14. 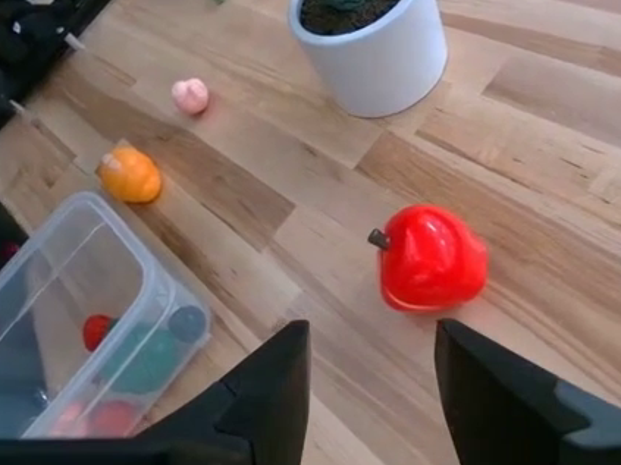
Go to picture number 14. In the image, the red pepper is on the right.
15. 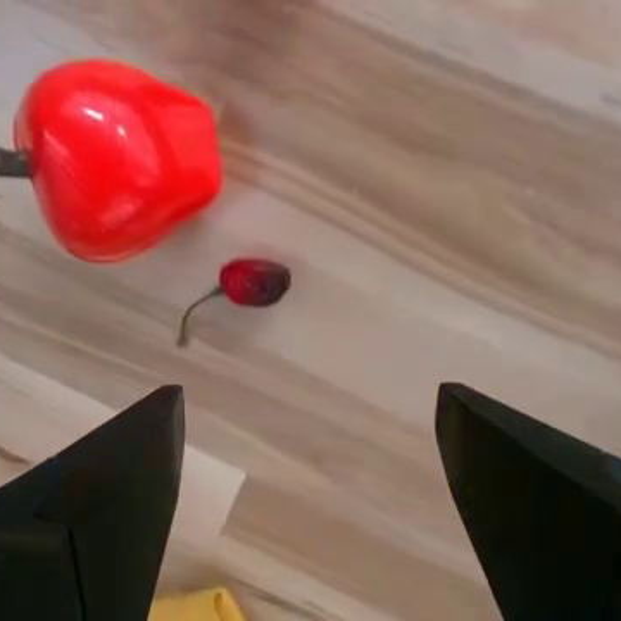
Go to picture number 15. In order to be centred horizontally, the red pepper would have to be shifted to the right.
